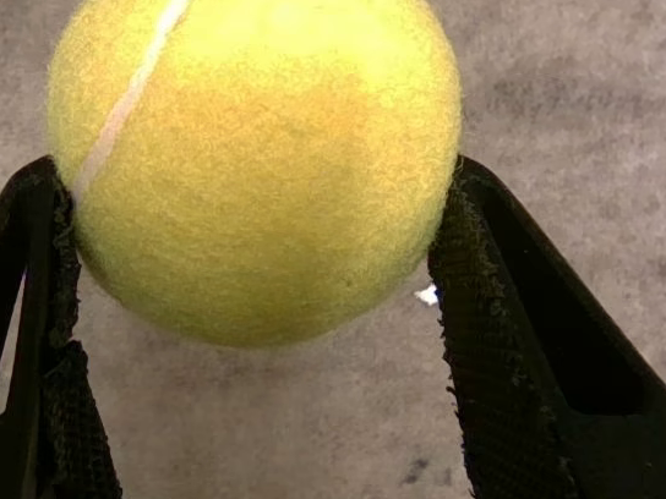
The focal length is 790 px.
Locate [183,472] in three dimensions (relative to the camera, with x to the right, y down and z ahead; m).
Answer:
(-0.106, 0.156, 0.557)

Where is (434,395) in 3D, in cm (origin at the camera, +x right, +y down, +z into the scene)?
(6.8, 10.2, 59.2)

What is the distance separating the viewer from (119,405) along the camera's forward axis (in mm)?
545

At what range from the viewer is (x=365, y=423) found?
58.3 cm

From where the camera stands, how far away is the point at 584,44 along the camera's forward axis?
0.591m

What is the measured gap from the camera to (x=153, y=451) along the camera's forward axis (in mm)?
552

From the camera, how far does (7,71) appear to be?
0.514 metres

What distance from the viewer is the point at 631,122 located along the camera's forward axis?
0.603 metres

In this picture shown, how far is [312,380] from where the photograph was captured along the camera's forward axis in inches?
22.57

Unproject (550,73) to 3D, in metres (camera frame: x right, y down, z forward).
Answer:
(0.148, -0.124, 0.588)

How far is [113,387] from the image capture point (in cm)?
54.4

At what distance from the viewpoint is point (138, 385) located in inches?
21.58
